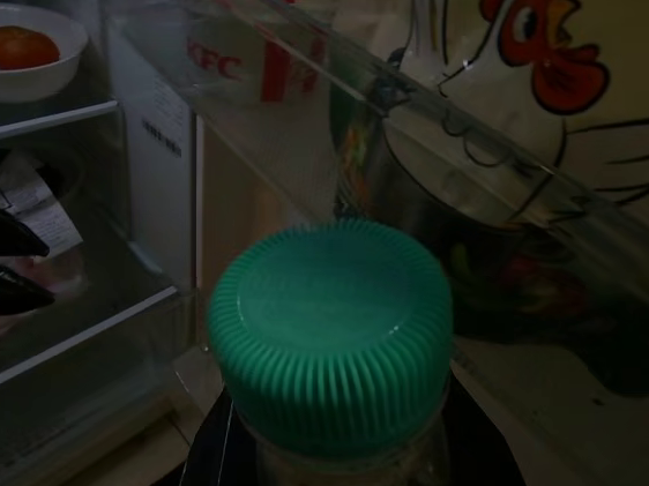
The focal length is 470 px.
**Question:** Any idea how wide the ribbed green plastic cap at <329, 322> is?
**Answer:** That'd be about 31 mm.

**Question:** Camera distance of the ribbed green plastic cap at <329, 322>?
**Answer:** The camera is 60 mm from the ribbed green plastic cap at <329, 322>.

